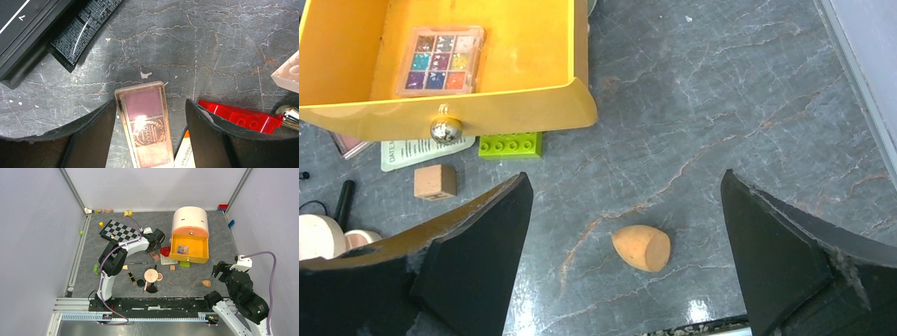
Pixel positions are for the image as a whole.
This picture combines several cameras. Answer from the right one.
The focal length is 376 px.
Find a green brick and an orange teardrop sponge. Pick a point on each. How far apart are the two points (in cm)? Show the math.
Green brick: at (511, 144), depth: about 39.8 cm
Orange teardrop sponge: at (642, 247), depth: about 33.3 cm
Gap across the image: about 16.4 cm
Depth gap = 39.8 - 33.3 = 6.5 cm
Distance = sqrt(gap across the image^2 + depth gap^2) = sqrt(16.4^2 + 6.5^2) = 17.6 cm
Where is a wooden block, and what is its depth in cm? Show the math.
Pixel: (434, 181)
Opposite edges: (435, 165), (435, 200)
Size in pixels = 200 - 165 = 35 px
Physical size: about 3.7 cm
Depth = focal length * physical size / size in pixels = 376 * 3.7 / 35 = 39.7 cm
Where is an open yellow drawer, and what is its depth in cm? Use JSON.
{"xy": [435, 111], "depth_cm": 27.7}
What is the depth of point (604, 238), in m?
0.378
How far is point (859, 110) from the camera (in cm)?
39.4
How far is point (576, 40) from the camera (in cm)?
26.4
